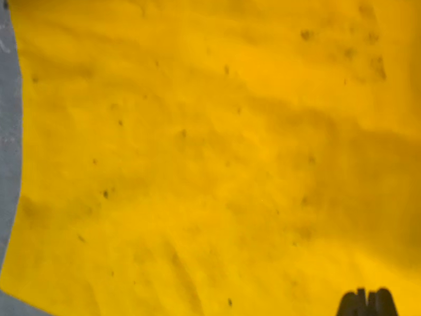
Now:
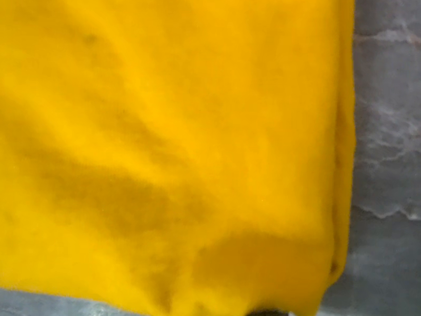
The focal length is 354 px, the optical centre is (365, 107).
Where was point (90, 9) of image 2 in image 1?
[331, 260]
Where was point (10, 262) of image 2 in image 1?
out of view
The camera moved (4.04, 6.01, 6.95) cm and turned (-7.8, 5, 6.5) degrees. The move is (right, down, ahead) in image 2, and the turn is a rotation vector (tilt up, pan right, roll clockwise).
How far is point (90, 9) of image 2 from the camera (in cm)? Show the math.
Same point in image 1: (331, 260)
Lens distortion: small, but non-square pixels can throw off triangulation
Depth by eye ≈ 7.9 cm
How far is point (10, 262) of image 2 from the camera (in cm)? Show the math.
Same point in image 1: out of view, so can't triangulate
Depth by eye ≈ 10.2 cm
